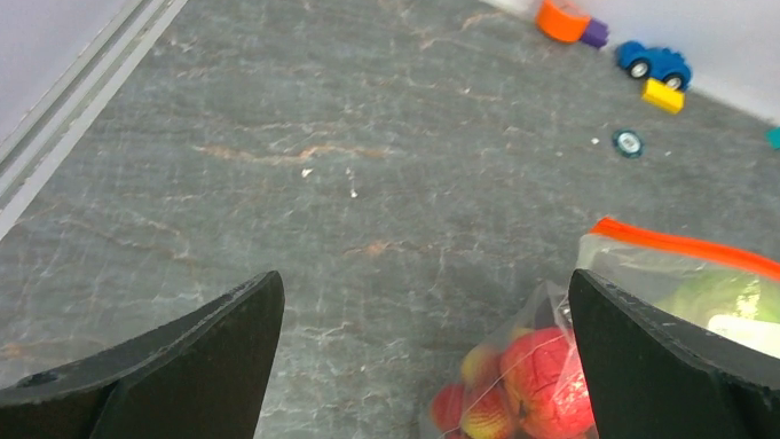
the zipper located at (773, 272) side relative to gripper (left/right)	Right.
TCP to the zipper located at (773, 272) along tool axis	3.7 inches.
